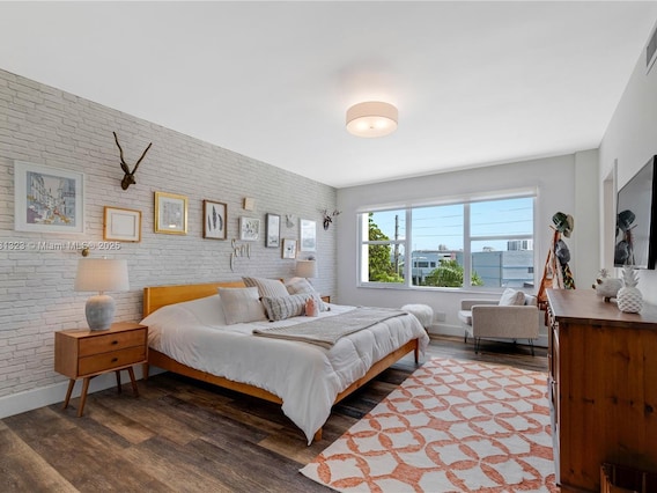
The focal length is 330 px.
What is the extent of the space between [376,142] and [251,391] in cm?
306

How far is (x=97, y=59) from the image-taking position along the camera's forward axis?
2534 mm

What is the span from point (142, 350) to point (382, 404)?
219 centimetres

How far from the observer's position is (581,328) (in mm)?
1383

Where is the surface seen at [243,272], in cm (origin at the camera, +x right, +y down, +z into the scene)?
(-116, 36, 465)

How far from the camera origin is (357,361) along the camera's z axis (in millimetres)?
2693

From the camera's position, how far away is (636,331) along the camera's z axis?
51.2 inches

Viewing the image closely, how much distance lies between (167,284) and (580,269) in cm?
504

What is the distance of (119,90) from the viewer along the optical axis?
2993mm

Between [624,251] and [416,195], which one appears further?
[416,195]

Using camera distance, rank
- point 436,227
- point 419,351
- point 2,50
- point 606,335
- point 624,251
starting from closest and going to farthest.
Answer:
point 606,335, point 624,251, point 2,50, point 419,351, point 436,227

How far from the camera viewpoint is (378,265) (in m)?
6.31

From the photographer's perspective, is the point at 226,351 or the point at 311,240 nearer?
the point at 226,351

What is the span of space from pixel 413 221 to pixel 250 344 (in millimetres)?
4024

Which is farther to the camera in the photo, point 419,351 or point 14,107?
point 419,351

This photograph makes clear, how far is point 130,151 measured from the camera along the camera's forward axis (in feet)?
11.5

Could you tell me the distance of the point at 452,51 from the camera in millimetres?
2266

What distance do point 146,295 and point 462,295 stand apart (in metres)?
4.37

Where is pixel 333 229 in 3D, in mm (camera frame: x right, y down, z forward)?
(112, -330, 6556)

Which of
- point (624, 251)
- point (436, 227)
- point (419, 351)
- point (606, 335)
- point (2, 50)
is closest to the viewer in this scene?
point (606, 335)

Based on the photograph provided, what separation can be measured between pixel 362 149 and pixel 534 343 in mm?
3597

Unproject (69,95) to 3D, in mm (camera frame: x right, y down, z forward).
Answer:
(-2297, -1345, 3075)

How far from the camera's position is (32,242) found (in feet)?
9.30
